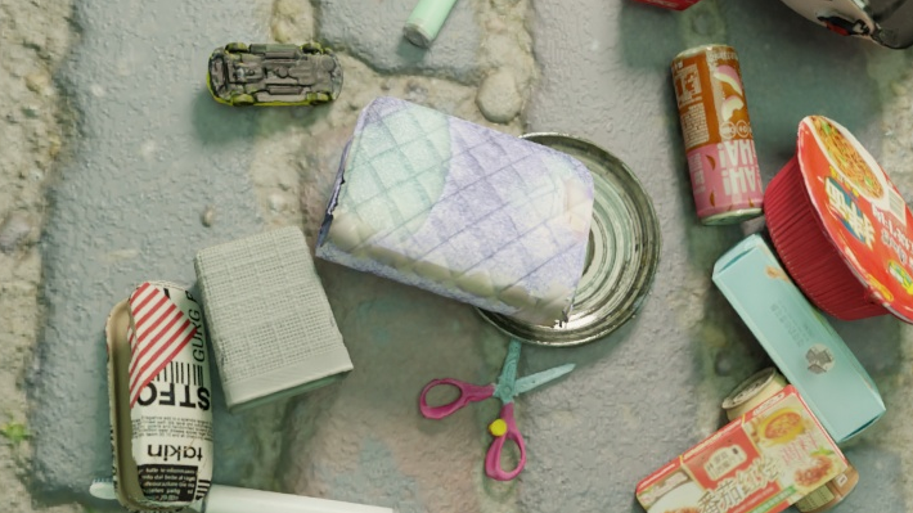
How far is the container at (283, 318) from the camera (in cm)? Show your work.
Edge pixels: (245, 236), (288, 395)
Actual span across the view ≈ 12.0 cm
Span in the image = √((288 - 245)² + (395 - 236)²) = 165 px
Focal length ≈ 1180 px
Distance = focal length · actual span / span in the image = 1180 · 12.0 / 165 = 85.8 cm
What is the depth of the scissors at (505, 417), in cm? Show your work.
Edge pixels: (564, 363), (505, 481)
Actual span across the view ≈ 10.4 cm
Span in the image = √((564 - 505)² + (481 - 363)²) = 132 px
Distance = focal length · actual span / span in the image = 1180 · 10.4 / 132 = 93.0 cm
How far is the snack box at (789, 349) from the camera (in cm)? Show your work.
Edge pixels: (729, 248), (868, 428)
Actual span across the view ≈ 18.7 cm
Span in the image = √((868 - 729)² + (428 - 248)²) = 227 px
Distance = focal length · actual span / span in the image = 1180 · 18.7 / 227 = 97.2 cm
